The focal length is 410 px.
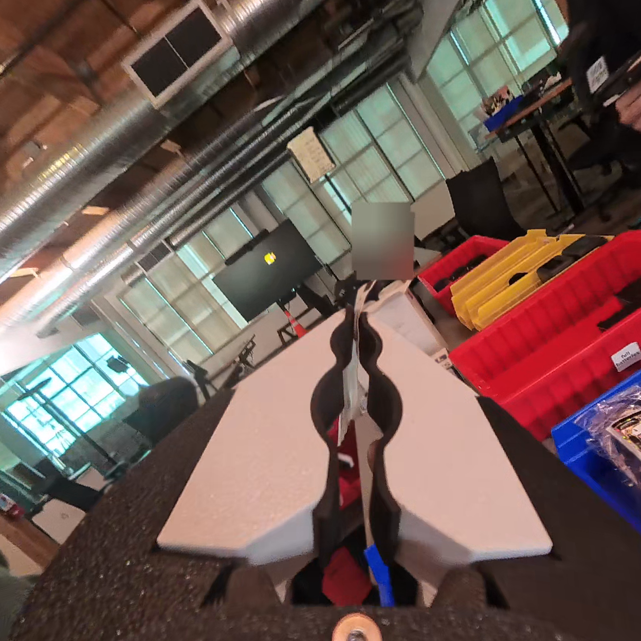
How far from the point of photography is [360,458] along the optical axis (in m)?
0.92

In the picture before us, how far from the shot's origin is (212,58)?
3.00 m

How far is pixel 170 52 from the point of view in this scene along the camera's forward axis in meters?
3.02

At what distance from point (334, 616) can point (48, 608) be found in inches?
1.55

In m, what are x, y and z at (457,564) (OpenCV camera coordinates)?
(0.022, 0.039, 0.060)

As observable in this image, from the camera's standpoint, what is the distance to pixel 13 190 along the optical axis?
3.36 m

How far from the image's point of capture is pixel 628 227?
280.5 cm

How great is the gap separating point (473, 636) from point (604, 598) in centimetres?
2.2

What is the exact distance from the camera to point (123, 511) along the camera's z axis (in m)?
0.07

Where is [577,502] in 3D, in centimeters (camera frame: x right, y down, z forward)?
(4.4, 3.2, 6.4)

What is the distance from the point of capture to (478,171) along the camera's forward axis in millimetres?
2689

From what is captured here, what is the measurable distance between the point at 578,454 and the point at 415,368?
538mm

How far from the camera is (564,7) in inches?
137.71

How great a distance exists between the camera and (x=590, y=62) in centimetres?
58.1

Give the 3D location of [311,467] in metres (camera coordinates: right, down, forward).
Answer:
(-0.001, 0.028, 0.075)
